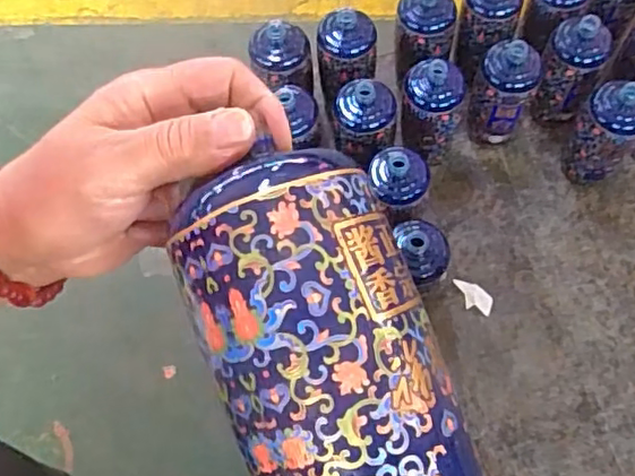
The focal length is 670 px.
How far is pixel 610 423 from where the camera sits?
32.79 inches

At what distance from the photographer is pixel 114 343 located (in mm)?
993

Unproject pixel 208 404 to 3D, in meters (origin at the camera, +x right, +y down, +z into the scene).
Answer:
(-0.154, 0.237, 0.955)

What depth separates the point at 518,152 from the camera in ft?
3.236

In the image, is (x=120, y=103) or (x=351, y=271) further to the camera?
(x=120, y=103)

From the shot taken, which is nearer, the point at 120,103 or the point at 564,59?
the point at 120,103

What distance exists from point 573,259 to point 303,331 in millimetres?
791

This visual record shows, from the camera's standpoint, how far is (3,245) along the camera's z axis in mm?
268

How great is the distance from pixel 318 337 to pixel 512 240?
0.771 m

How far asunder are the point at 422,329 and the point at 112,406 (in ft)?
2.702

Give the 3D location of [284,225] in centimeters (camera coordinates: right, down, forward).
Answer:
(-1.1, -0.4, 22.4)

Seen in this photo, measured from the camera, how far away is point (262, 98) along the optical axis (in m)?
0.271

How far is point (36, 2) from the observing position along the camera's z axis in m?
1.246

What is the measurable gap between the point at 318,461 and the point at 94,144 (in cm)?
14.1

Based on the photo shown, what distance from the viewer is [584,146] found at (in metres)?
0.866

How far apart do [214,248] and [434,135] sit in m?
0.708

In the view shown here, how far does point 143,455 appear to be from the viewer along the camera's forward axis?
36.86 inches

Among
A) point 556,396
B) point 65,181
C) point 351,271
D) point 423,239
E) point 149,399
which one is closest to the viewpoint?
point 351,271

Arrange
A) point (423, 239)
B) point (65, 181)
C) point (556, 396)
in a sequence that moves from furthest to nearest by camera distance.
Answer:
point (556, 396), point (423, 239), point (65, 181)

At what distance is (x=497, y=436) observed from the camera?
2.741 feet

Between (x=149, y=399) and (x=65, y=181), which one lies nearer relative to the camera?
(x=65, y=181)

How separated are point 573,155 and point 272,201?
76.9 cm

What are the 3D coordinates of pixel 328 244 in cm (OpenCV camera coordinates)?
(0.4, 0.2, 22.6)
